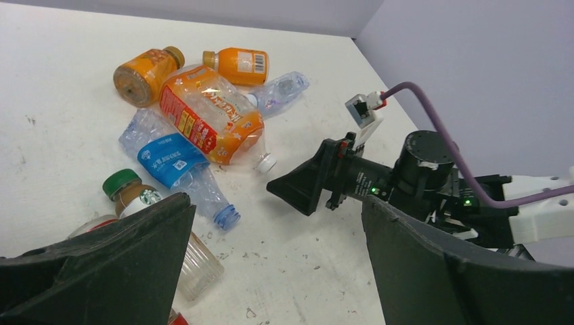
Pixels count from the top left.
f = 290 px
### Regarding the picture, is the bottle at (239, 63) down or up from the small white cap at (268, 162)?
up

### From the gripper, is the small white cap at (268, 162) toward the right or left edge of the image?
left

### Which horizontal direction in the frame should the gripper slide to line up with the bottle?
left

